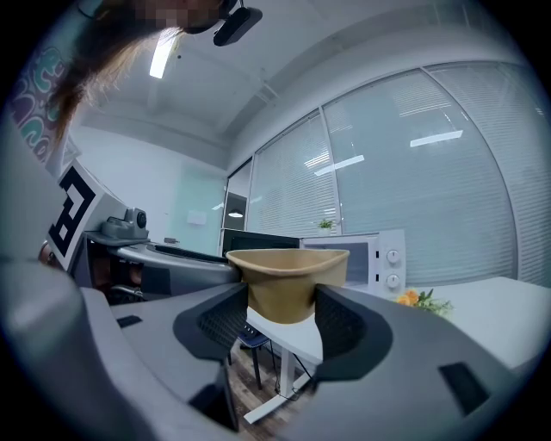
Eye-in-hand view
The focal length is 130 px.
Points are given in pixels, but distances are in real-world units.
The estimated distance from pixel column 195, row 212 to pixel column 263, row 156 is 1.38 metres.
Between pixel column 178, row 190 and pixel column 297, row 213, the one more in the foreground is pixel column 297, row 213.
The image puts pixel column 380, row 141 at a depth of 0.63 metres.
